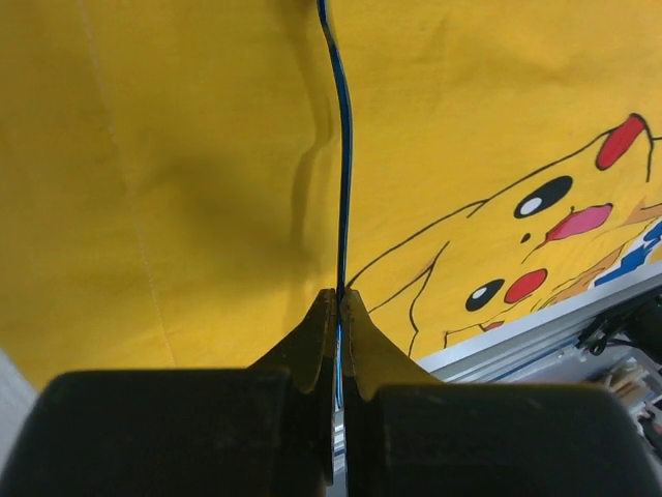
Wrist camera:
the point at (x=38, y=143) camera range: 83 millimetres
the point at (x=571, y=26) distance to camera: 128 millimetres
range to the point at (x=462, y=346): 314 millimetres
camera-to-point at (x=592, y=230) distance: 260 millimetres
